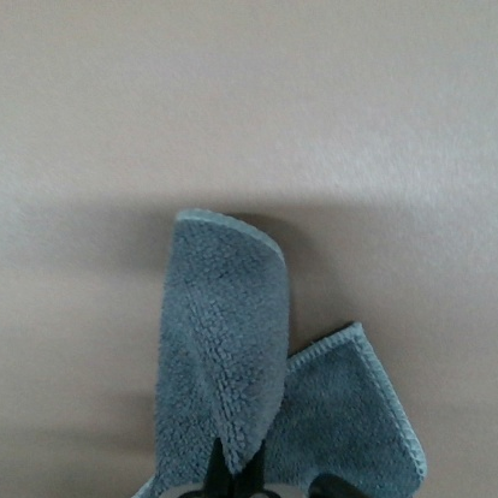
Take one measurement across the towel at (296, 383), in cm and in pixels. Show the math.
Physical size: about 9.5 cm
Endpoints: (159, 360), (398, 401)
Size in the image = sqrt((398 - 159)^2 + (401 - 360)^2) = 242 px
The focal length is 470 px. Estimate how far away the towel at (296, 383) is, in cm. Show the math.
Depth = focal length * physical size / size in the image = 470 * 9.5 / 242 = 18.5 cm
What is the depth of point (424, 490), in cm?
19.9
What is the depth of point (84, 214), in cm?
20.0
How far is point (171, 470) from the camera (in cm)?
16.2
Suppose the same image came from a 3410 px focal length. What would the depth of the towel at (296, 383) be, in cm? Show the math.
Depth = focal length * physical size / size in the image = 3410 * 9.5 / 242 = 133.9 cm
